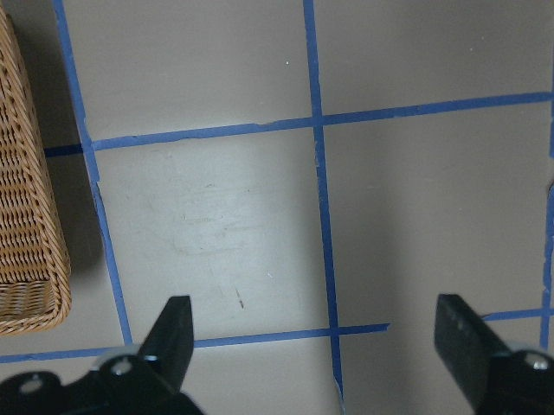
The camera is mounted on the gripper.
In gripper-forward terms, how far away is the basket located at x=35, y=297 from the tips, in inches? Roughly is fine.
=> approx. 9 inches
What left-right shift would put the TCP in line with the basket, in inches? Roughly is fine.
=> left: 11 inches
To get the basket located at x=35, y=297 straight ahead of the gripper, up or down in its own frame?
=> down
